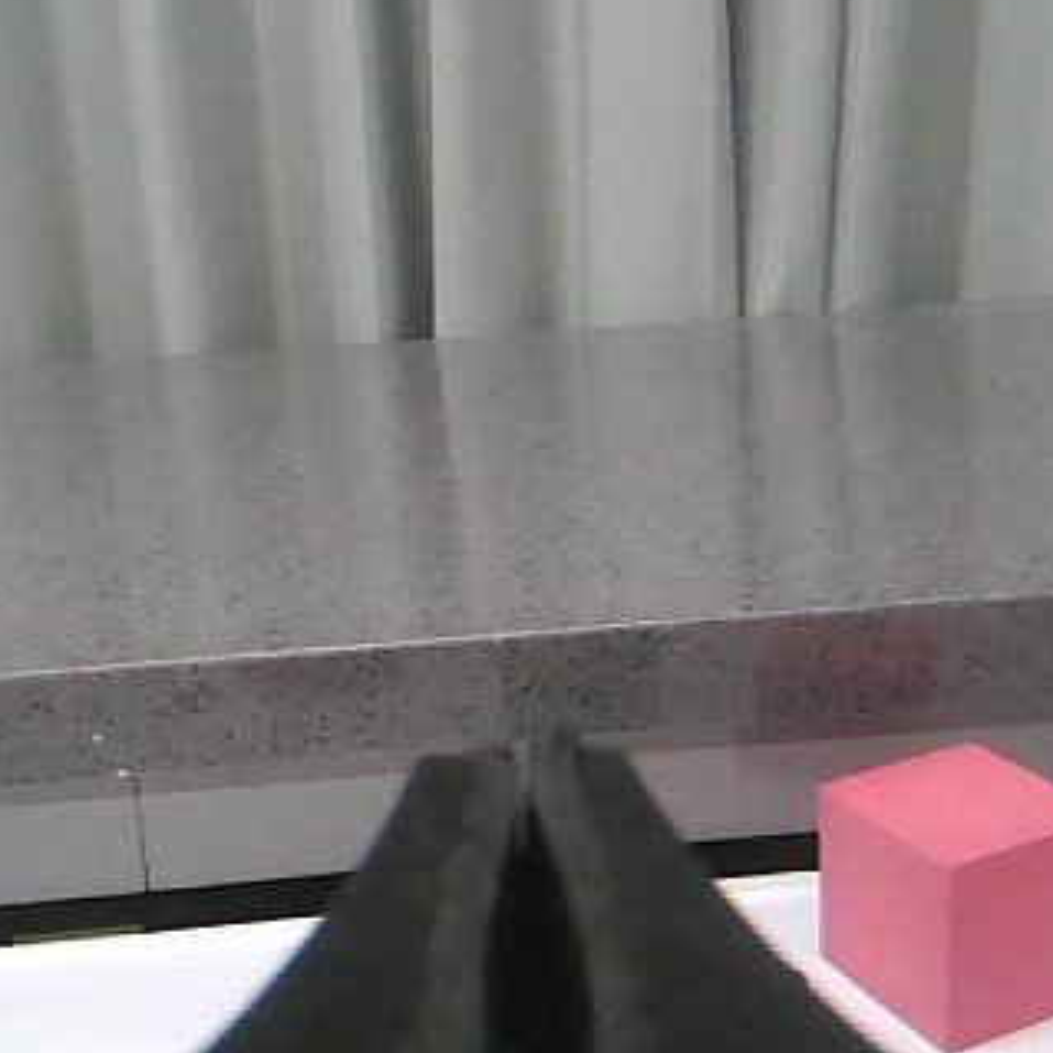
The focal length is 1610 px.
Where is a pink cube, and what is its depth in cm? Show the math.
Location: (965, 866)
Opposite edges: (965, 747), (965, 1044)
Apparent size = 1044 − 747 = 297 px
Real size ≈ 8.9 cm
Depth = focal length × real size / apparent size = 1610 × 8.9 / 297 = 48.2 cm
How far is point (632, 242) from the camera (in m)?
1.146
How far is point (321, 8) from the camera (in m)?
1.104
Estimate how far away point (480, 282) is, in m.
1.153
